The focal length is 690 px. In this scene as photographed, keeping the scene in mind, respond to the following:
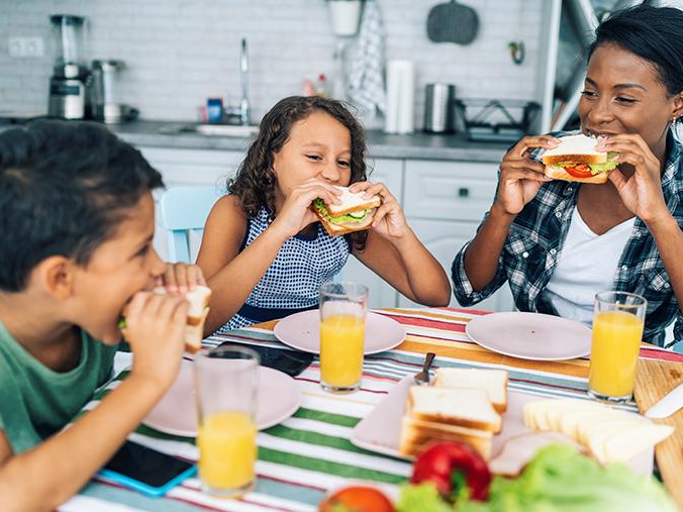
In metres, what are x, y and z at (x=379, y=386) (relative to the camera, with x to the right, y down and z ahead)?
(0.06, 0.21, 1.13)

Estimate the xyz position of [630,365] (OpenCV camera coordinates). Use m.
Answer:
(0.46, 0.17, 1.08)

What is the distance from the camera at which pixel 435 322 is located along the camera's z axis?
1.45 meters

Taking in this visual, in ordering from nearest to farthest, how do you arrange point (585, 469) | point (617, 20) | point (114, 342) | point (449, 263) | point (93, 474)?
point (585, 469)
point (93, 474)
point (114, 342)
point (617, 20)
point (449, 263)

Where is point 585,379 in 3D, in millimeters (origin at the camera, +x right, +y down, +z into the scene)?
(425, 215, 1189)

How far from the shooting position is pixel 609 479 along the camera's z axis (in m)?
0.61

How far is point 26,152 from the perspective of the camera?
874mm

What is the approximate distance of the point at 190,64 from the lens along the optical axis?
3613 millimetres

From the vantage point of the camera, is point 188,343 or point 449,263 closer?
point 188,343

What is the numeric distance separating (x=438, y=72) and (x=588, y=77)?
1.86 meters

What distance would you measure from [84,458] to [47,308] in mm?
250

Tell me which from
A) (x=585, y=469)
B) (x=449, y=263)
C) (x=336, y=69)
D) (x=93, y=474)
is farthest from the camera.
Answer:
(x=336, y=69)

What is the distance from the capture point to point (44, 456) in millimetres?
793

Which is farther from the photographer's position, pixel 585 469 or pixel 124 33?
pixel 124 33

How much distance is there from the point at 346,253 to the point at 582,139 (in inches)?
26.6

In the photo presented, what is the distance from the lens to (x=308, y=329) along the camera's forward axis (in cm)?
135

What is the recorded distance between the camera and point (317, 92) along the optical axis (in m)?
3.42

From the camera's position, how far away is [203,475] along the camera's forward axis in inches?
32.0

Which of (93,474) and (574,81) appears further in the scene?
(574,81)

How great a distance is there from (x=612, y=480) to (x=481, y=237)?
1194mm

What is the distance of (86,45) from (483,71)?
2.08m

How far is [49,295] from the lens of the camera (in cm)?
94

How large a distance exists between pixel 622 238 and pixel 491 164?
118 cm
